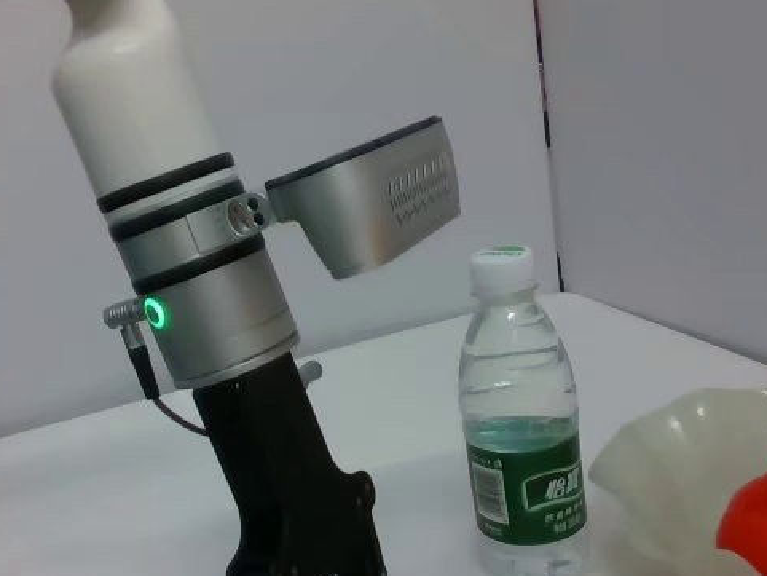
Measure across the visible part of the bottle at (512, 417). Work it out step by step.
Real size ≈ 5.7 cm
Endpoints: (464, 424), (576, 409)
Size in the image = √((576 − 464)² + (424 − 409)²) = 113 px
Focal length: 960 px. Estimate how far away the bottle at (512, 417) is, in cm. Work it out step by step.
Depth = focal length × real size / size in the image = 960 × 5.7 / 113 = 48.4 cm
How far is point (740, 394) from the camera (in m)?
0.575
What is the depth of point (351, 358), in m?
0.921
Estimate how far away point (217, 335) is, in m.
0.389
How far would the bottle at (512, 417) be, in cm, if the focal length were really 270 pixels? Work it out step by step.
Depth = focal length × real size / size in the image = 270 × 5.7 / 113 = 13.6 cm
